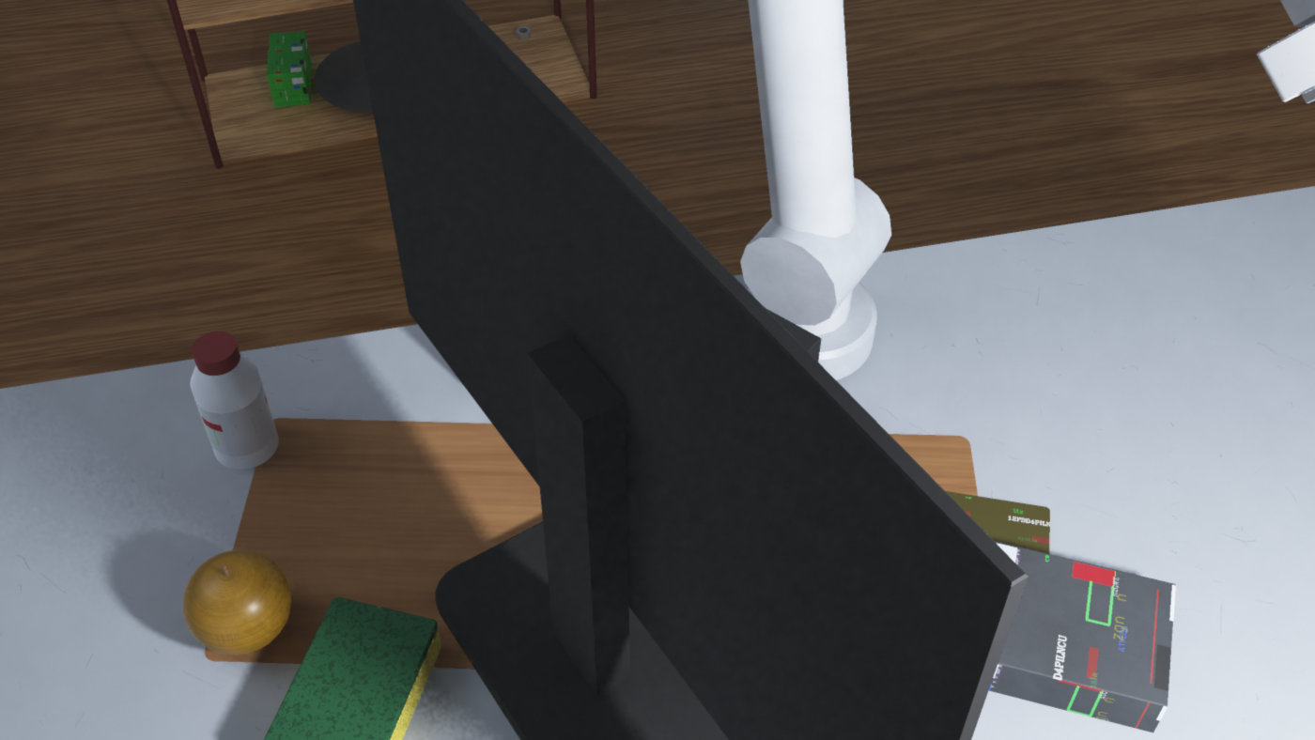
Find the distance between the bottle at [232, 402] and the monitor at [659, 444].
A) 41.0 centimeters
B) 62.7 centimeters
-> A
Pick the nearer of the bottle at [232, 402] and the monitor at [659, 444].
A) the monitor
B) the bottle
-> A
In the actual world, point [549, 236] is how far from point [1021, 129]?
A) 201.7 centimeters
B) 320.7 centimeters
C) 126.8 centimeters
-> A
